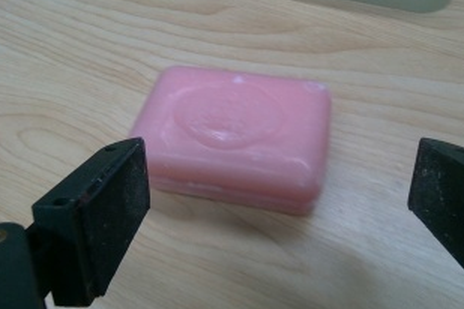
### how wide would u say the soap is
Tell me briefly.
About 5.7 cm, judging by the image.

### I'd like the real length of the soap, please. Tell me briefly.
Somewhere around 8.1 cm.

